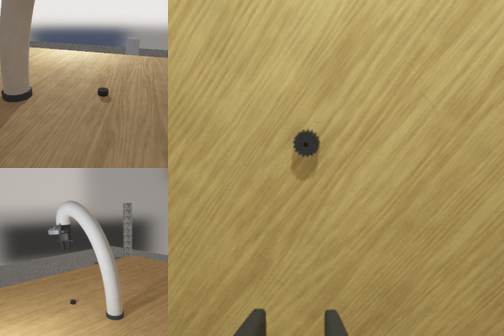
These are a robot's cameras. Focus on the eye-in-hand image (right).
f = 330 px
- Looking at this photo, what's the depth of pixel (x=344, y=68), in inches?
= 15.7
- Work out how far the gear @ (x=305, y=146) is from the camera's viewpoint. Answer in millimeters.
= 407
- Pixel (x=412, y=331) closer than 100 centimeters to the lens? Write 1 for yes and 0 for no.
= 1
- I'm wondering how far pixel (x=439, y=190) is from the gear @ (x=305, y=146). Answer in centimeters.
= 18.9
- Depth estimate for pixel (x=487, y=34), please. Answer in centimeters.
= 38.6
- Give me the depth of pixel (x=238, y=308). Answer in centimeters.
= 49.9
